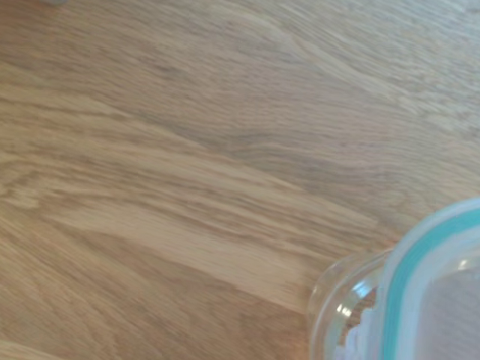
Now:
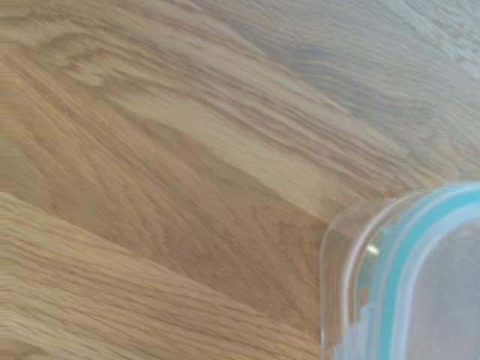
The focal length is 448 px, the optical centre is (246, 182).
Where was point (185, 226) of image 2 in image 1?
[140, 333]
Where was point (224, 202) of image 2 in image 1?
[179, 302]
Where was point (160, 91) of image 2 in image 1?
[97, 201]
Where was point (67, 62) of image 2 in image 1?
[4, 190]
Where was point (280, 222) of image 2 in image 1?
[243, 315]
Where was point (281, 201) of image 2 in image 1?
[242, 293]
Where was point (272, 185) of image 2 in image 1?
[229, 278]
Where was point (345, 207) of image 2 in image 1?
[315, 290]
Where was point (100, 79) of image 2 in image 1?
[36, 201]
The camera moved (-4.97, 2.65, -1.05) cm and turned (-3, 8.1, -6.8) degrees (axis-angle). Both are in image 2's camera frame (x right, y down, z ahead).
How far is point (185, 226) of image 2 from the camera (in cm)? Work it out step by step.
Same point in image 1: (140, 333)
Lens distortion: small
With the camera's turn undone = (140, 333) rotated by (3, -8.1, 6.8) degrees = (56, 296)
Disparity in x = 56 - 185 = -129 px
Pixels from centre = 56 - 246 = -190 px
Depth = (focal length * move right - pixels from centre * move ahead) / disparity = (448 * (-4.97) - (-190) * (-1.05)) / (-129) = (-2226.56 - 199.5) / (-129) = -2426.06 / (-129) = 18.8 cm
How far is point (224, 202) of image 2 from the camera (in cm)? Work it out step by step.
Same point in image 1: (179, 302)
Lens distortion: small
With the camera's turn undone = (179, 302) rotated by (3, -8.1, 6.8) degrees = (101, 268)
Disparity in x = 101 - 224 = -123 px
Pixels from centre = 101 - 246 = -145 px
Depth = (focal length * move right - pixels from centre * move ahead) / disparity = (448 * (-4.97) - (-145) * (-1.05)) / (-123) = (-2226.56 - 152.25) / (-123) = -2378.81 / (-123) = 19.3 cm
